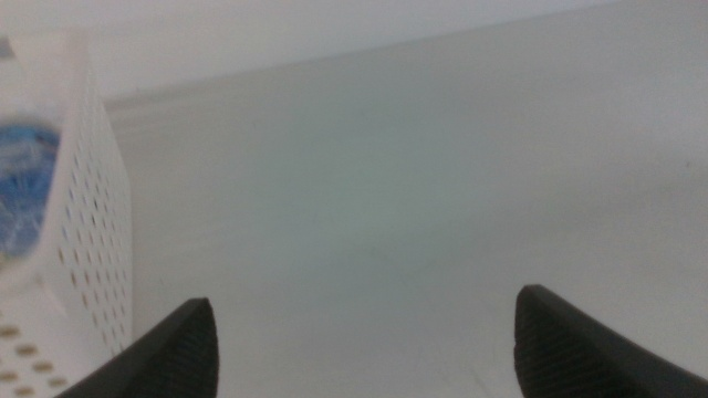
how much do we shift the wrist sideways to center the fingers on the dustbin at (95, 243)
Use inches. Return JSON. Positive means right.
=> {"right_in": -5.9}
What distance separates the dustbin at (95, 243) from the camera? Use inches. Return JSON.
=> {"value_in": 11.2}
